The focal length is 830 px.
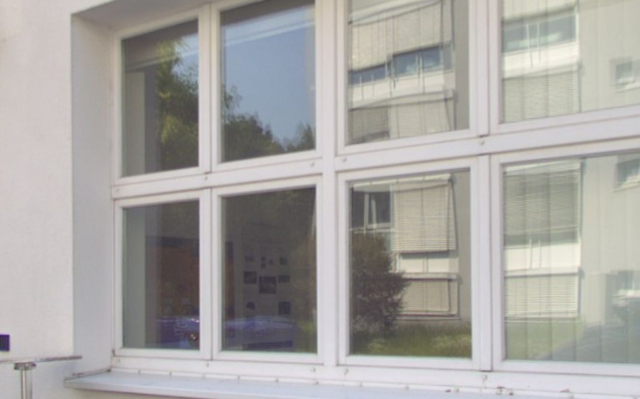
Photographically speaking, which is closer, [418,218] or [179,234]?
[179,234]

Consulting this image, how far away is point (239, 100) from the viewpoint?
6.49 metres

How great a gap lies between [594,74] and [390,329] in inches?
201

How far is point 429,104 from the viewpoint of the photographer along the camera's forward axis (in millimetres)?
6716

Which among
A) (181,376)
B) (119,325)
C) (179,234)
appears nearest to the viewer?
(181,376)

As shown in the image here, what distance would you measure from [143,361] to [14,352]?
84 cm

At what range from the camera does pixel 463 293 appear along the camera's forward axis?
3.80 m

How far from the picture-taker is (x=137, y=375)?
15.6 feet

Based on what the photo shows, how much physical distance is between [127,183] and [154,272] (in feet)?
2.06

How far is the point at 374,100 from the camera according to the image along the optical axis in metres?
6.68

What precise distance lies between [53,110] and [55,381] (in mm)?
1570

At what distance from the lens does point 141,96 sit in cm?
543

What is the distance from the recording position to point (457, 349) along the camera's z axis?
12.4 feet

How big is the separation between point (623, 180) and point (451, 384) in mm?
1146

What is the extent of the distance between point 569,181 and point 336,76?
122 centimetres

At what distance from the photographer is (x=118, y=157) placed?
5054 mm

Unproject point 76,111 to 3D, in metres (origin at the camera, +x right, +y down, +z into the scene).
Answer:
(-1.44, -0.50, 4.84)

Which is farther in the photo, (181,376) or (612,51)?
(181,376)

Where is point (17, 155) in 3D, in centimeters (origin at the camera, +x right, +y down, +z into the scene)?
(-186, -27, 501)

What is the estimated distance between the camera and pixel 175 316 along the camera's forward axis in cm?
666

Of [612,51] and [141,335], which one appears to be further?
[141,335]

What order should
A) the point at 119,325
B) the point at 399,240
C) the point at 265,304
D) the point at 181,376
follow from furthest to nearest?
1. the point at 399,240
2. the point at 265,304
3. the point at 119,325
4. the point at 181,376

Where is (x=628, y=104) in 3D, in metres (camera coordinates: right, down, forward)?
(1.23, -0.36, 3.53)
